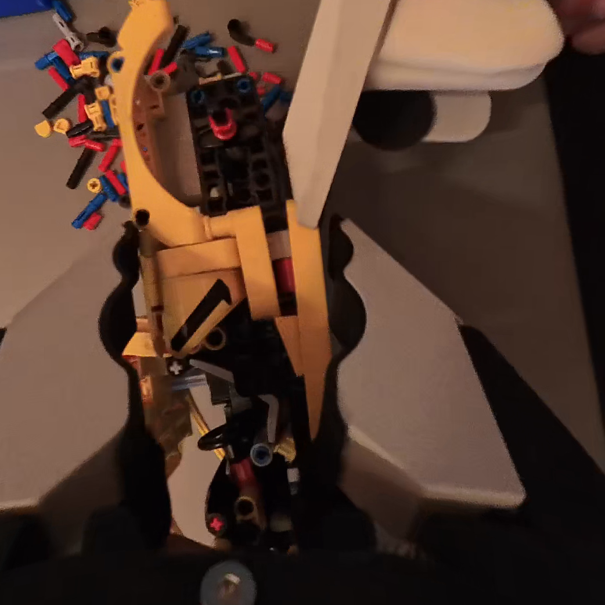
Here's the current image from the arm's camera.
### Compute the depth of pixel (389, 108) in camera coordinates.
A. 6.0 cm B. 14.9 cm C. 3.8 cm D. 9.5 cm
B.

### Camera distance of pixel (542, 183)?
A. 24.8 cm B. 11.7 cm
A.

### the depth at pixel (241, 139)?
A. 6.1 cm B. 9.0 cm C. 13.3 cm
C.

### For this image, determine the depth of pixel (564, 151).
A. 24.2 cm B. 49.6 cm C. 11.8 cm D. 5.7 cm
A.

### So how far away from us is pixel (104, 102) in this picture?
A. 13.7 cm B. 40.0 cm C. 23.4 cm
C.

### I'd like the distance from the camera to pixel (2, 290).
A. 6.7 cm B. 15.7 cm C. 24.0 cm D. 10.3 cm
C.

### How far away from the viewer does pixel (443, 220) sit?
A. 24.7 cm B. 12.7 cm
A.

